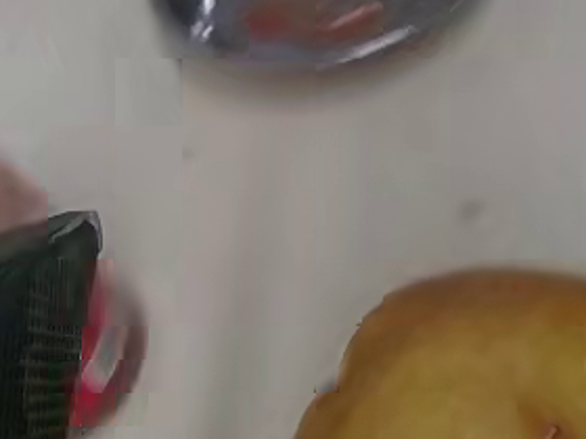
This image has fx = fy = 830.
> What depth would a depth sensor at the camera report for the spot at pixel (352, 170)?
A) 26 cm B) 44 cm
A)
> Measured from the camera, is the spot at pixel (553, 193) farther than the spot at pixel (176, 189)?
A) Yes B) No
B)
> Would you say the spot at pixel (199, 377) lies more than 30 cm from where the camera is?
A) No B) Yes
A)
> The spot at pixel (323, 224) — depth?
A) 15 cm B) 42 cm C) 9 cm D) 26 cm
D)
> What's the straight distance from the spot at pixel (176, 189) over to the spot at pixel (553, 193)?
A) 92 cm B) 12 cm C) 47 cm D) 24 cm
B)
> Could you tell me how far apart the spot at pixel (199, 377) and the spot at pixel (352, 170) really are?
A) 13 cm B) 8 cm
B)
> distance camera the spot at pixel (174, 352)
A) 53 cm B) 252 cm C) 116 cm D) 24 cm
D)
